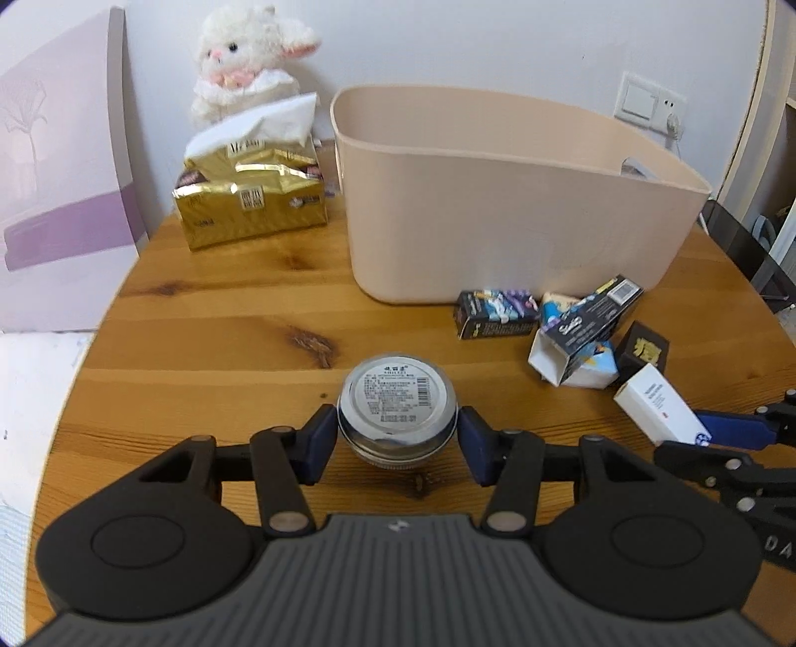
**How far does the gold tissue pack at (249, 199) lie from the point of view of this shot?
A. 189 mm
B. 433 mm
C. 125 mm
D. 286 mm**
D

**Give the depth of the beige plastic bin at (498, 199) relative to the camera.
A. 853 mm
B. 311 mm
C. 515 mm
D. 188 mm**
D

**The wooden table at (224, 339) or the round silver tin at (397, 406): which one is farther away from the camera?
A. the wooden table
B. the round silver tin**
A

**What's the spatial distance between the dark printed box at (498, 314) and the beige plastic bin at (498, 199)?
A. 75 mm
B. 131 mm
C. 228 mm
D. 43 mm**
A

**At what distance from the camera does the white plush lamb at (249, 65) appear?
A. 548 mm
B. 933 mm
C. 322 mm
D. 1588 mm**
C

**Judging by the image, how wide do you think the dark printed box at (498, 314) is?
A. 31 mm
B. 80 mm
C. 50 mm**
A

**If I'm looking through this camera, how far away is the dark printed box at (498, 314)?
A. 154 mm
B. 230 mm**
B

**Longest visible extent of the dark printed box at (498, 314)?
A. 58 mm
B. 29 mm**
A

